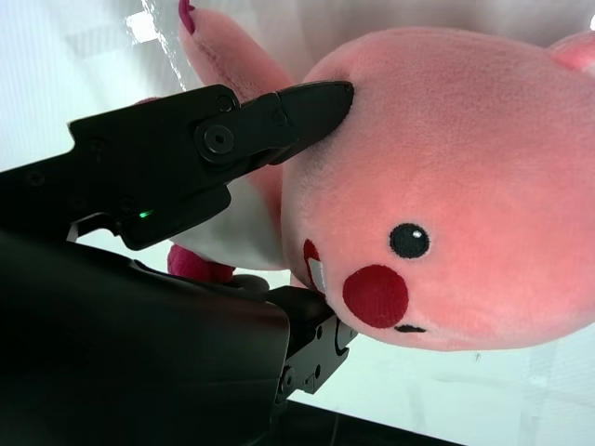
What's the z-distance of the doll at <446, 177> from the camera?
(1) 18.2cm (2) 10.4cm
2
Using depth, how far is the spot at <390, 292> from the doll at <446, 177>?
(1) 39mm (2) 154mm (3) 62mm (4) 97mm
1
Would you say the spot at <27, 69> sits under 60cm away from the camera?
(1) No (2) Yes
2
